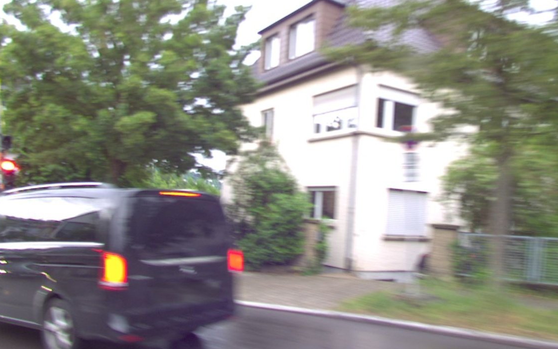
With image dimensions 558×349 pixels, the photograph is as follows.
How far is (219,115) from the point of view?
12.9 m

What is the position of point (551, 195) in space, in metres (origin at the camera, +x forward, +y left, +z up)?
(11.14, -6.23, -0.47)

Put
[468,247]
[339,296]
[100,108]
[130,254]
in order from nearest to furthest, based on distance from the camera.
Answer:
1. [130,254]
2. [339,296]
3. [468,247]
4. [100,108]

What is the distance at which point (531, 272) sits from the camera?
11.1m

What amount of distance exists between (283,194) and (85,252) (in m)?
10.5

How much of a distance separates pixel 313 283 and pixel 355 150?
4.55 m

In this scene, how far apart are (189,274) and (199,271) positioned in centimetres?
15

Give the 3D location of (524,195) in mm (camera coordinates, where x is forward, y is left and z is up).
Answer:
(12048, -6061, -494)

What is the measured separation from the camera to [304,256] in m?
13.5

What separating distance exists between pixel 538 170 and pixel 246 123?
731 centimetres

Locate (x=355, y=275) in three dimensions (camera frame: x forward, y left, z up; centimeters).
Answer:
(1435, -225, -286)

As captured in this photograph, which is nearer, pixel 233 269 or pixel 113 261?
pixel 113 261

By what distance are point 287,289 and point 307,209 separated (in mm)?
3129

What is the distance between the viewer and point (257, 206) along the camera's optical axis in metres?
15.1

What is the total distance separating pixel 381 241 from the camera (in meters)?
14.9

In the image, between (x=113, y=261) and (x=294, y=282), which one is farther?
(x=294, y=282)

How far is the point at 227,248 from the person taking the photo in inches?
230

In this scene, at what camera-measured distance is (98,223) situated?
4959 millimetres

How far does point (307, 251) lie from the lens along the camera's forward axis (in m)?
13.5

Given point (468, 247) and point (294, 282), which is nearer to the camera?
point (468, 247)

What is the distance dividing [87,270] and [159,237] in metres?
0.75

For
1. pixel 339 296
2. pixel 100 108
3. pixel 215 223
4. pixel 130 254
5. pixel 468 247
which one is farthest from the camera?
pixel 100 108

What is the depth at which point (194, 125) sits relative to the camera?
38.6 feet
